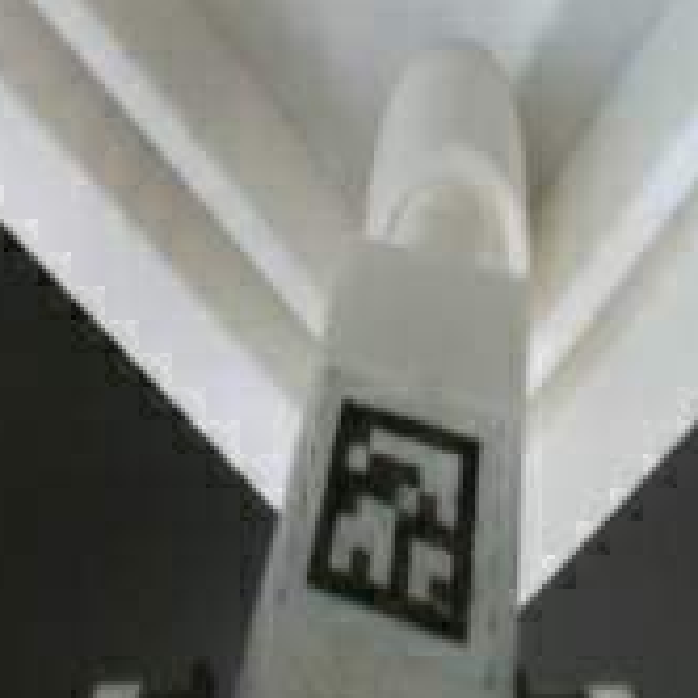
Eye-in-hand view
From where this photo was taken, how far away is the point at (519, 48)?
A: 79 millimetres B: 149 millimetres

B

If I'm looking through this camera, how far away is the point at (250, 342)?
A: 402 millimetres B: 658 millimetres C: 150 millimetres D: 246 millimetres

C

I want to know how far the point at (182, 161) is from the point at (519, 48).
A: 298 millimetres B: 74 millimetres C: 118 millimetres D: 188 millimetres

B

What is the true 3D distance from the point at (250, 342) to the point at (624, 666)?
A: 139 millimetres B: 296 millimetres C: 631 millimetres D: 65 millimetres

A

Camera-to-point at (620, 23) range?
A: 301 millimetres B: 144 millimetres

B

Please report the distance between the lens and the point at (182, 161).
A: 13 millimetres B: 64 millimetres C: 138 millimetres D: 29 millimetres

C

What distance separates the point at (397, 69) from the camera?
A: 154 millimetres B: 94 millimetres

A

